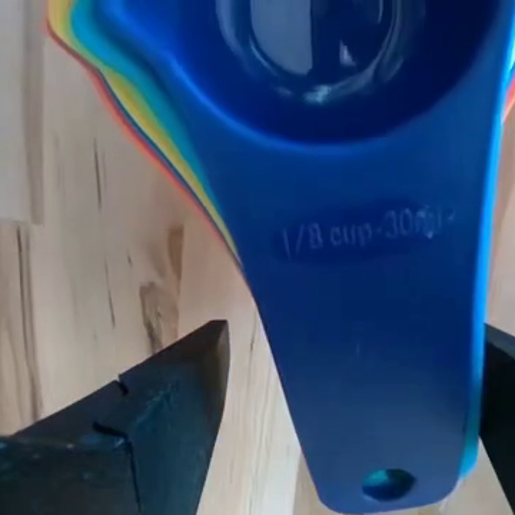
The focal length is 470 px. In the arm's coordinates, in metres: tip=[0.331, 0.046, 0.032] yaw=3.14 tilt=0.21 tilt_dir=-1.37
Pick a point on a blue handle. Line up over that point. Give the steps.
Blue handle: at (375, 356)
Going straight down, the gripper lands at: (348, 338)
Gap right in the image ≈ 0.003 m
Gap up in the image ≈ 0.005 m, after correcting for the viewing angle (in raw pixels, the point is below the landing spot)
Image right, in the arm's axes = (cos(yaw), sin(yaw)) = (cos(3.14), sin(3.14)) = (-1.000, 0.002)
Image up, in the arm's axes = (-sin(yaw), cos(yaw)) = (-0.002, -1.000)
Move = gap right × image right + gap up × image up = 0.003 × (-1.000, 0.002) + 0.005 × (-0.002, -1.000) = (-0.003, -0.005) m
Target = tip + move = (0.331, 0.046) + (-0.003, -0.005) = (0.328, 0.041) m
Length of the move = √((-0.003)² + (-0.005)²) = 0.006 m
Lined up before moving (within 0.02 m)? 0.006 < 0.02, so yes
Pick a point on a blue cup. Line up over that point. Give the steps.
Blue cup: at (365, 86)
Going straight down, the gripper lands at: (348, 338)
Gap right in the image ≈ 0.000 m
Gap up in the image ≈ 0.050 m
Image right, in the arm's axes = (cos(yaw), sin(yaw)) = (cos(3.14), sin(3.14)) = (-1.000, 0.002)
Image up, in the arm's axes = (-sin(yaw), cos(yaw)) = (-0.002, -1.000)
Move = gap right × image right + gap up × image up = 0.000 × (-1.000, 0.002) + 0.050 × (-0.002, -1.000) = (0.000, -0.050) m
Target = tip + move = (0.331, 0.046) + (0.000, -0.050) = (0.331, -0.004) m
Length of the move = √(0.000² + (-0.050)²) = 0.050 m
Lined up before moving (within 0.02 m)? 0.050 ≥ 0.02, so no
